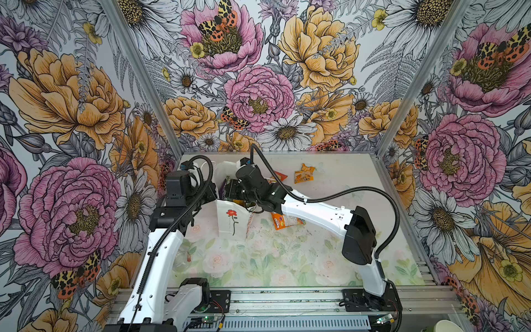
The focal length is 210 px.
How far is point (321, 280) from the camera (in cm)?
80.3
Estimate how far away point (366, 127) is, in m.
1.153
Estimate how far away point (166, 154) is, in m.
1.119
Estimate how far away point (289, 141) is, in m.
1.211
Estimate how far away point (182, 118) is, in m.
1.080
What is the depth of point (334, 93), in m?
0.992
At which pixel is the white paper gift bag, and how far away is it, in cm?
(231, 220), 78.9 cm
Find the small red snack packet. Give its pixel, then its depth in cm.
(281, 177), 108.2 cm
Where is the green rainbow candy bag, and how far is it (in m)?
(233, 193), 0.695 m
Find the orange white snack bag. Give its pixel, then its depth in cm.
(280, 220), 91.7 cm
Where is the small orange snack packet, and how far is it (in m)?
(306, 174), 1.094 m
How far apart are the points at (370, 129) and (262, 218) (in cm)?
76.1
